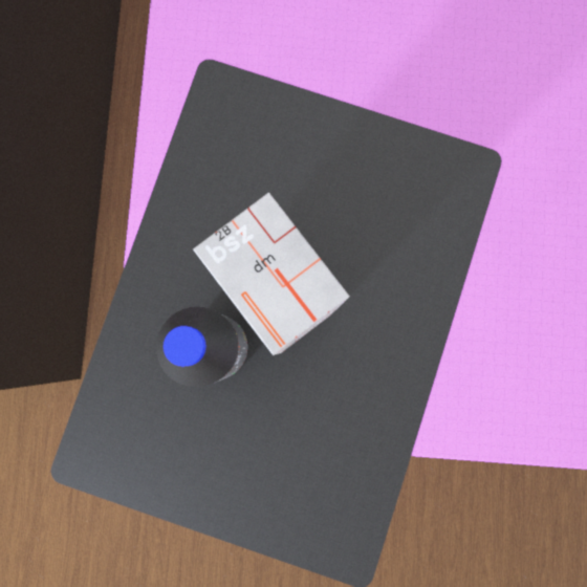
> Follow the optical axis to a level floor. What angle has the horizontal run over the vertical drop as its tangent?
approx. 5 deg
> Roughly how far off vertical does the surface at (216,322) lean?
approx. 29 deg
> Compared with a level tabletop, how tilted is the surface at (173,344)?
approx. 0 deg
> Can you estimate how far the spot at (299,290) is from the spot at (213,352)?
approx. 102 mm
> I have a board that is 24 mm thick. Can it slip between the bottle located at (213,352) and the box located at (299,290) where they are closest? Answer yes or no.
no
